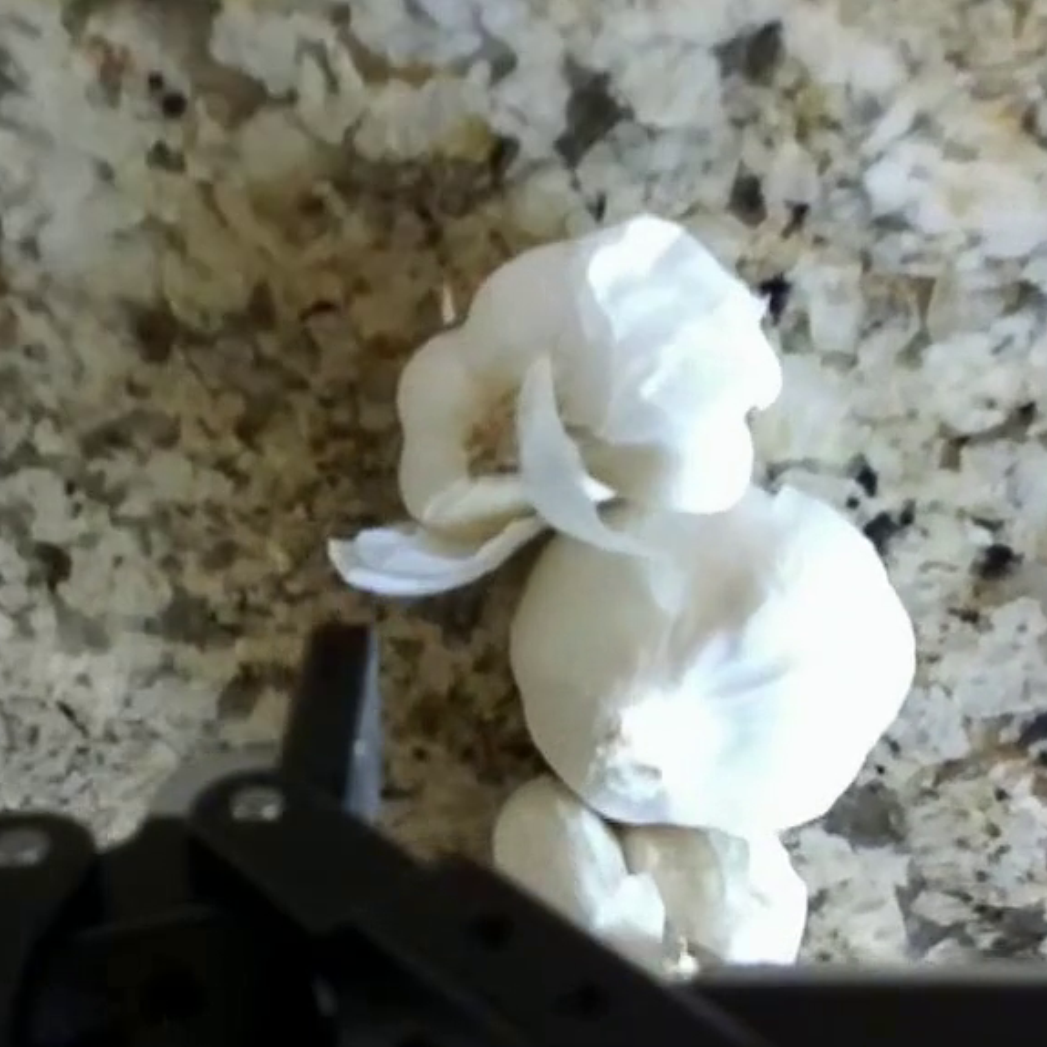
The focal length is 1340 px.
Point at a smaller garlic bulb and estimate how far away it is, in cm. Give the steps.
Position in the image: (555, 843)
Edges: (503, 806), (665, 939)
Size in the image = sqrt((665 - 503)^2 + (939 - 806)^2) = 210 px
Physical size: about 3.4 cm
Distance from the camera = focal length * physical size / size in the image = 1340 * 3.4 / 210 = 21.7 cm
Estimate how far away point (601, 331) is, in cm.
17.3
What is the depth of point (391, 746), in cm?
24.1
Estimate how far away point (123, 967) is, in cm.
11.2
